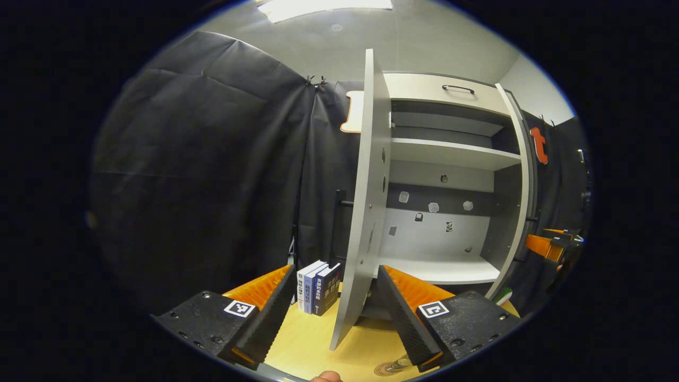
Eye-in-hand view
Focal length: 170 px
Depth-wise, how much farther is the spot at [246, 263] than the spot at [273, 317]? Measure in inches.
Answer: 20.0 in
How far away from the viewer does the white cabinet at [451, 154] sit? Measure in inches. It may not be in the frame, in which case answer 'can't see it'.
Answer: 17.5 in
